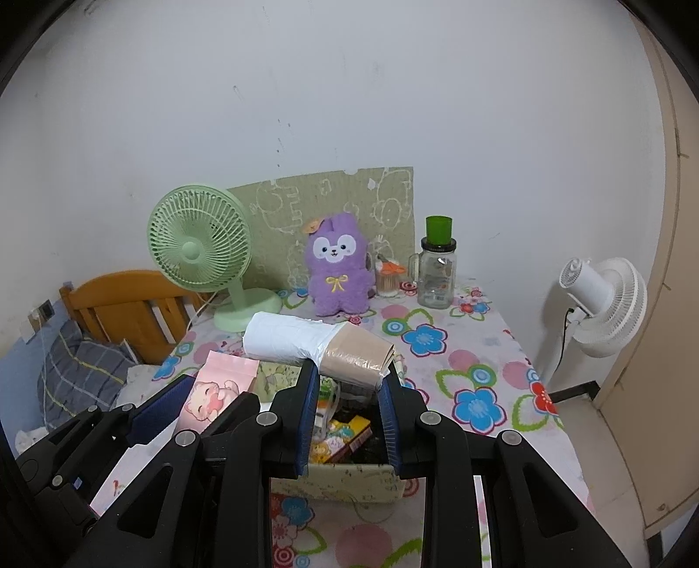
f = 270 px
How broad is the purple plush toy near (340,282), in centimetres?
12.0 cm
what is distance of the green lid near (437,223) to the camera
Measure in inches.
18.5 in
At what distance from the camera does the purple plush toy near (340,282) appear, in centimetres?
53.8 cm
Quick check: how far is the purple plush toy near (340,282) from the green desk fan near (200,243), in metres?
0.280 m
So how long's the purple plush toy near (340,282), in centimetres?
21.5 cm
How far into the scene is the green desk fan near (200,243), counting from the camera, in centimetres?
40.5 cm
